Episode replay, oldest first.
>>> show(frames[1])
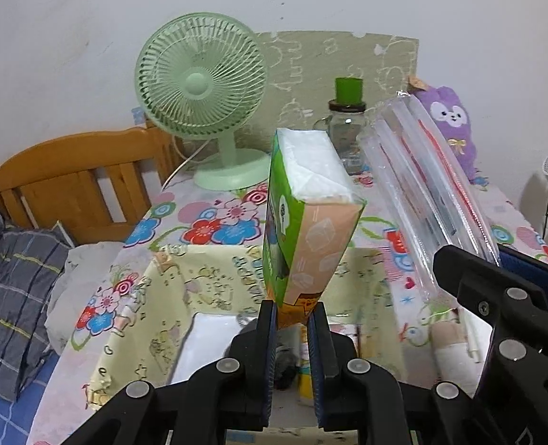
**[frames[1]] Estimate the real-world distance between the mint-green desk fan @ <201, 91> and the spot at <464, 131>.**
51.5 cm.

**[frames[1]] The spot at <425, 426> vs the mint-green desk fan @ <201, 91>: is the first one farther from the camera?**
No.

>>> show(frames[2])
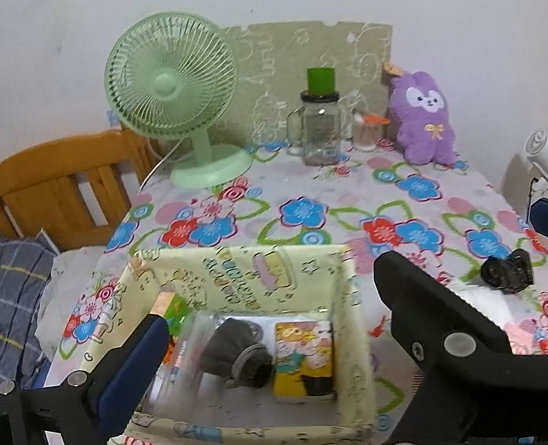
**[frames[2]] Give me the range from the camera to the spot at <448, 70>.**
54.7 cm.

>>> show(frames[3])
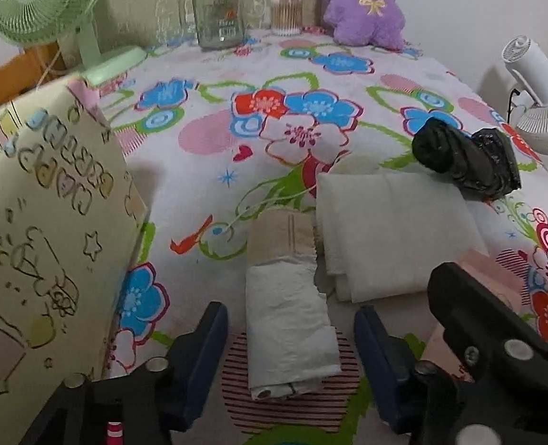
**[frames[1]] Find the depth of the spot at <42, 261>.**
66.0 cm.

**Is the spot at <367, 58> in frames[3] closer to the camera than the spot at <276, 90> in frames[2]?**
Yes.

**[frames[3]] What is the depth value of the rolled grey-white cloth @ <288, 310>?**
11.2 cm.

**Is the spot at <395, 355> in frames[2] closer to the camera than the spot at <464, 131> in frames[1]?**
Yes.

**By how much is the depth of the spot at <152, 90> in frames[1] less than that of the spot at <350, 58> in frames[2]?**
15.0 cm.

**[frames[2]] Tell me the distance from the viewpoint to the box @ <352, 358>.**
16.7 cm.

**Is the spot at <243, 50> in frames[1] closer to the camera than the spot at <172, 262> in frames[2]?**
No.

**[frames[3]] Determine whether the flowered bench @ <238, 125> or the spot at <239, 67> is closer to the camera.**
The flowered bench @ <238, 125>.

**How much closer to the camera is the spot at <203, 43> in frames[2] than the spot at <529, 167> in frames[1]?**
26.3 cm.

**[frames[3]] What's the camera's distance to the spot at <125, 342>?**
12.0 cm.

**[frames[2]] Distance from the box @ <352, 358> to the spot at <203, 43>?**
42.5 cm.

